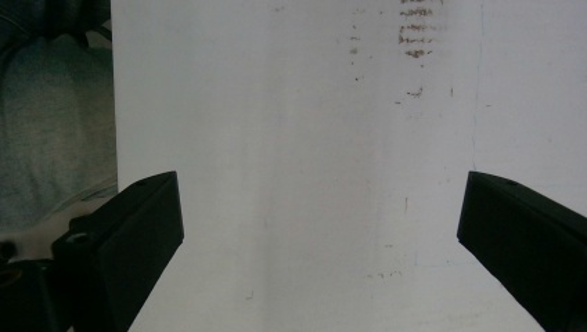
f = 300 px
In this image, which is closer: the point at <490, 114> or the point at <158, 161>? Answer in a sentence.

Weighing the point at <490, 114> against the point at <158, 161> for camera distance, the nearer is the point at <158, 161>.

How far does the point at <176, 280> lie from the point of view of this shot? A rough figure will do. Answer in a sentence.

The depth of the point at <176, 280> is 10 in.

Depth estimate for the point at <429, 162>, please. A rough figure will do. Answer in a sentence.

The photo places the point at <429, 162> at a depth of 10 in.

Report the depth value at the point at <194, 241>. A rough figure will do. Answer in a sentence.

From where the picture was taken, the point at <194, 241> is about 9 in away.

